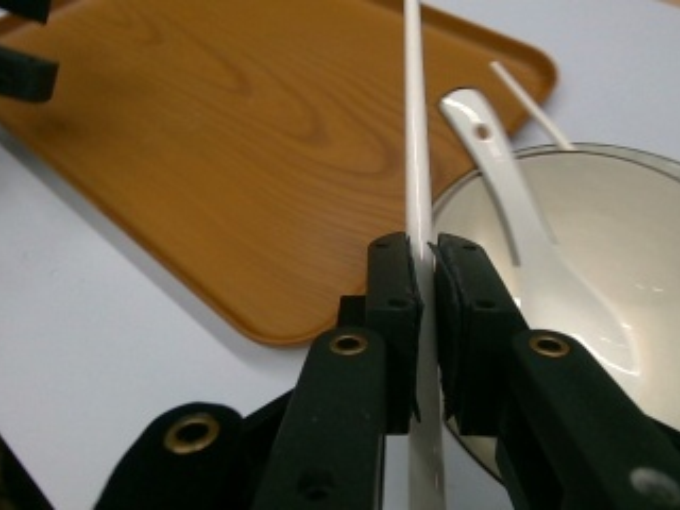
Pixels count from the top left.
> Not the pixel distance, the real one: how far is the white soup spoon near (x=528, y=228) from the point at (x=326, y=71)?
a) 211 millimeters b) 435 millimeters c) 1855 millimeters d) 899 millimeters
a) 211 millimeters
> What's the camera depth reading for the white soup spoon near (x=528, y=228)?
a) 44 millimeters b) 86 millimeters c) 166 millimeters d) 23 millimeters
c) 166 millimeters
> Is the point at (x=304, y=215) nearer to the point the photo was taken from than the point at (x=517, y=47)?
a) Yes b) No
a) Yes
> distance the point at (x=62, y=234) and the point at (x=100, y=52)
a) 169 millimeters b) 106 millimeters c) 270 millimeters d) 430 millimeters
a) 169 millimeters
> What distance separates the point at (x=472, y=430) from the camera?
a) 30 millimeters b) 18 millimeters c) 48 millimeters d) 78 millimeters
d) 78 millimeters
> does the camera sit more than 500 millimeters from the point at (x=62, y=234)
a) Yes b) No
b) No
> Which one is more distant from the lens: the point at (x=100, y=52) or the point at (x=483, y=141)?
a) the point at (x=100, y=52) b) the point at (x=483, y=141)
a) the point at (x=100, y=52)
